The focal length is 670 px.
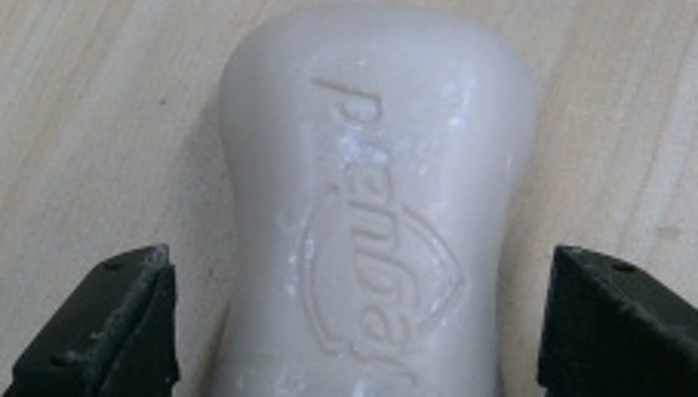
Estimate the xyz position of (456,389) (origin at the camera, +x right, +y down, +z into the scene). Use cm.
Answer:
(1.4, 2.5, 8.8)

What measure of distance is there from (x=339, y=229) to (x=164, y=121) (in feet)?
0.181

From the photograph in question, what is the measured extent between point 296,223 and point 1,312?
6.6 centimetres

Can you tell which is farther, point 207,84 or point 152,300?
point 207,84

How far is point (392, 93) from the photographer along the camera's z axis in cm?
9.9

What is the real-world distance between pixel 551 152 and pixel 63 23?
101 mm

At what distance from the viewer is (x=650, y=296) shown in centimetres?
8.1

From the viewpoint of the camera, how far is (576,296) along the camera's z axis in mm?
89

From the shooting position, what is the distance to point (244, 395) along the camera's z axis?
8.7cm

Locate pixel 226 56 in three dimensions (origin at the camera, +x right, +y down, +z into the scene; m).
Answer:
(-0.025, -0.028, 0.134)

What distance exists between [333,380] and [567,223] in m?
0.062

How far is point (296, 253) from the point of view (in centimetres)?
9.1

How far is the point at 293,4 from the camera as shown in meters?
0.138

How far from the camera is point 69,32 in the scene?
0.443 feet

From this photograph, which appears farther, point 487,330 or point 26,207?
point 26,207

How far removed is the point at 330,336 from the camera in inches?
3.45
